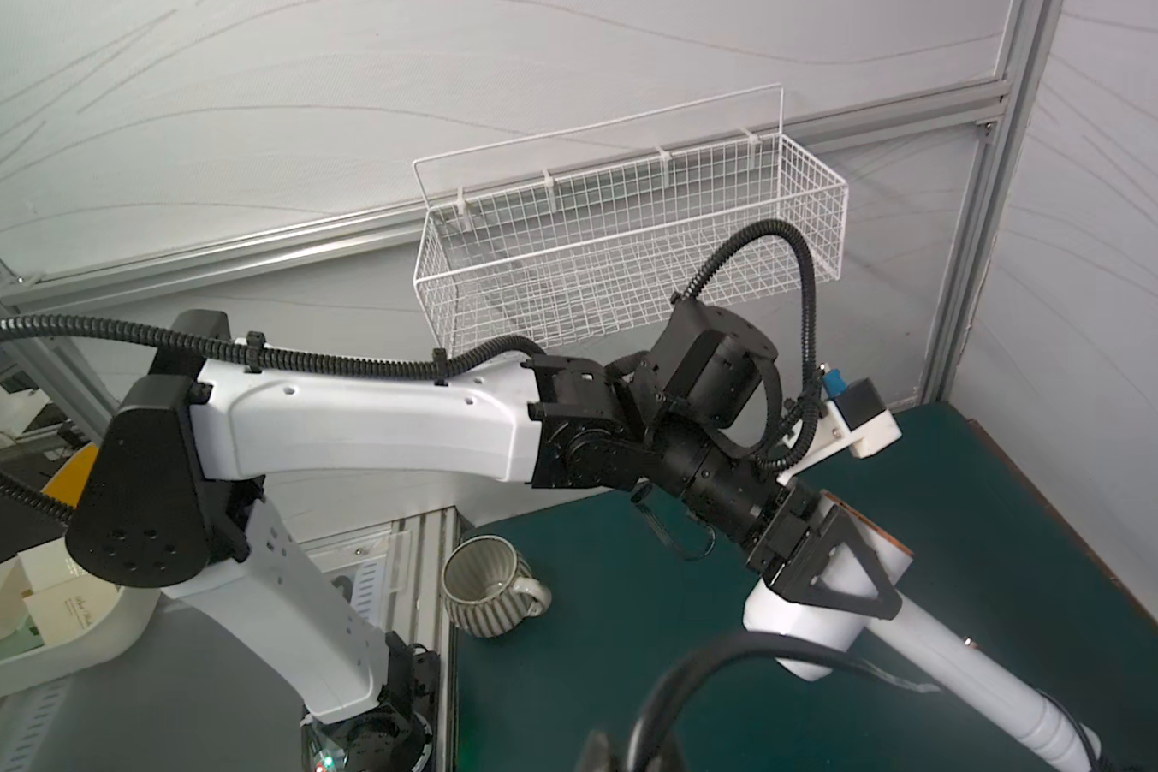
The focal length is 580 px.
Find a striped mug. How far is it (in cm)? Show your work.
Pixel: (492, 584)
Endpoints: (454, 551), (516, 626)
Size in the image = sqrt((516 - 454)^2 + (626 - 551)^2) = 97 px
Physical size: about 11.1 cm
Depth = focal length * physical size / size in the image = 580 * 11.1 / 97 = 66.4 cm
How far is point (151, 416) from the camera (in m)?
0.264
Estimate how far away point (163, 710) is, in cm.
67.0
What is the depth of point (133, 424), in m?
0.264
